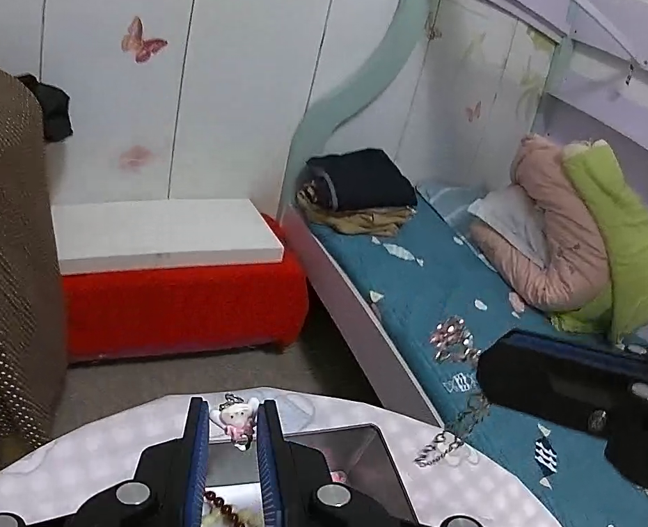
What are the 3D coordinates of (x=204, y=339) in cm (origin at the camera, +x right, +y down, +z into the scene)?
(-33.9, 21.6, 117.3)

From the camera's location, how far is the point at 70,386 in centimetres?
100.4

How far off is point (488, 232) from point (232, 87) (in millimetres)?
928

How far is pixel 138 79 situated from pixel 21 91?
1.418 feet

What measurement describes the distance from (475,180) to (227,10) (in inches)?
48.09

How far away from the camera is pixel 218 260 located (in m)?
1.100

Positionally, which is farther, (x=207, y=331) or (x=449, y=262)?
(x=449, y=262)

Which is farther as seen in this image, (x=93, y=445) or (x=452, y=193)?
(x=452, y=193)

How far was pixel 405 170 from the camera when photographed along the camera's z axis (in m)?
1.594

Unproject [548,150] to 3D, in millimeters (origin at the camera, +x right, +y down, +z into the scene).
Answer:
(755, -379, 1239)

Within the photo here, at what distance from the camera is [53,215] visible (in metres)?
1.037

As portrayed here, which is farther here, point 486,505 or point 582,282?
point 582,282

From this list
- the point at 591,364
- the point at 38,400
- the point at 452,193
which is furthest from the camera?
the point at 452,193

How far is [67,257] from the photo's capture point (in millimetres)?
906

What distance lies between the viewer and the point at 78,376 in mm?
1035

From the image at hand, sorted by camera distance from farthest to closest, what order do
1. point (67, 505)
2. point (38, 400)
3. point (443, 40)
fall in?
point (443, 40) → point (38, 400) → point (67, 505)

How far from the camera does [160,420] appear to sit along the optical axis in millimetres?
301

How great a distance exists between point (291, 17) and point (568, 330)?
1.239m

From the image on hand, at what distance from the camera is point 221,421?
0.411 ft

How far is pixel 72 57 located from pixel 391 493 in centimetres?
117.9

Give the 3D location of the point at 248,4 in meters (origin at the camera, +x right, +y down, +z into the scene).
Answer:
(-0.169, -0.733, 1.034)

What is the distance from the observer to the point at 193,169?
49.20 inches

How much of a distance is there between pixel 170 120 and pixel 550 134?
5.258 feet
